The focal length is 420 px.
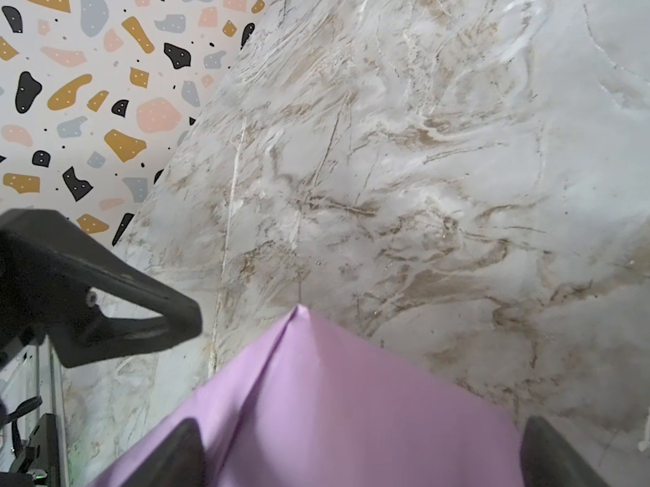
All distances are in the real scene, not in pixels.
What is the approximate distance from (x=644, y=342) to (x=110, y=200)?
694 mm

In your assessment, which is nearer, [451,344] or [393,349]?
[451,344]

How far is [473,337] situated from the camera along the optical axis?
204 millimetres

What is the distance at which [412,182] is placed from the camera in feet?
0.894

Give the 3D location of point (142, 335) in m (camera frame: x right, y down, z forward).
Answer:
(-0.074, 0.034, 0.184)

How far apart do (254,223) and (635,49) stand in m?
0.308

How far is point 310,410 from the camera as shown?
0.091 meters

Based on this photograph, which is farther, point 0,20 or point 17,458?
point 0,20

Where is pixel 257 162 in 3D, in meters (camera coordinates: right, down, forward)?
(-0.067, -0.081, 0.436)

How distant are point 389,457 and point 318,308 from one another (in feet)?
0.638

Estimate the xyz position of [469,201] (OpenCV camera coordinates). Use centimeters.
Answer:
(8.5, -2.4, 23.5)

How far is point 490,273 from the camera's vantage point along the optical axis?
0.689ft

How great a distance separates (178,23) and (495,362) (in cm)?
65.0

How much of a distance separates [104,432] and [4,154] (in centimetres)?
39.6

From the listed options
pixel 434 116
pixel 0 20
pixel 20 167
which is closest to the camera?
pixel 434 116

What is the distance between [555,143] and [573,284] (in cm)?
7.5

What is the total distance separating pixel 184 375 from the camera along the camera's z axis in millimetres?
367

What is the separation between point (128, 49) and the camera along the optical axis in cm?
61.7

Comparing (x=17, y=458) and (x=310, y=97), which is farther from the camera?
(x=17, y=458)

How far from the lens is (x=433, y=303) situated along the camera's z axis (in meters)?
0.227

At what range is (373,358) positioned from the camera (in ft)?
0.367

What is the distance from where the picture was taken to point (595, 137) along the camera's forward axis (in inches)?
7.72

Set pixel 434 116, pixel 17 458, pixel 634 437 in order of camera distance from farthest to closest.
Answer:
pixel 17 458
pixel 434 116
pixel 634 437
